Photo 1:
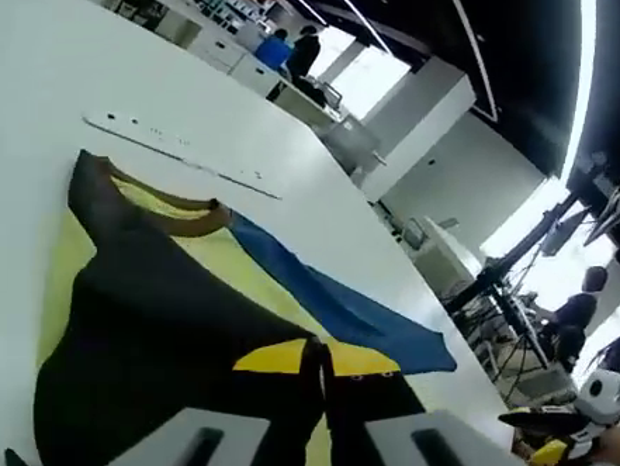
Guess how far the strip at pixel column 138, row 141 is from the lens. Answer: 26.9 centimeters
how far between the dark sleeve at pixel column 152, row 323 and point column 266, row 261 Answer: 14.6 centimeters
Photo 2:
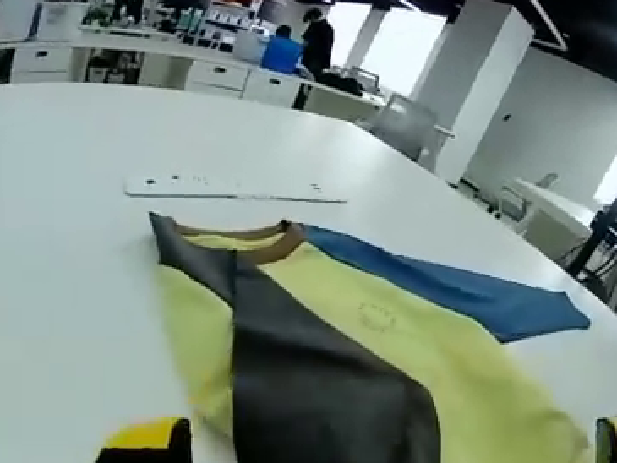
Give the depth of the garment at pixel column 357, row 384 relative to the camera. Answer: 18.2 centimeters
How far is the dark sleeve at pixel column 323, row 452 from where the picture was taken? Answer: 13.0 centimeters
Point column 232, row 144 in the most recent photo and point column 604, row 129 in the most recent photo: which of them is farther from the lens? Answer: point column 604, row 129 in the most recent photo
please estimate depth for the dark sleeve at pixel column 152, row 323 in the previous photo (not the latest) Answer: 14.8 centimeters
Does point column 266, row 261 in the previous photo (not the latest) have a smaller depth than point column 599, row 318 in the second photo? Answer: yes
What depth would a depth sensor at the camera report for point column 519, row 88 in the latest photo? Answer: 417.8 centimeters
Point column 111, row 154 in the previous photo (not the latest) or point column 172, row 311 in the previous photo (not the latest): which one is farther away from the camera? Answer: point column 111, row 154 in the previous photo (not the latest)
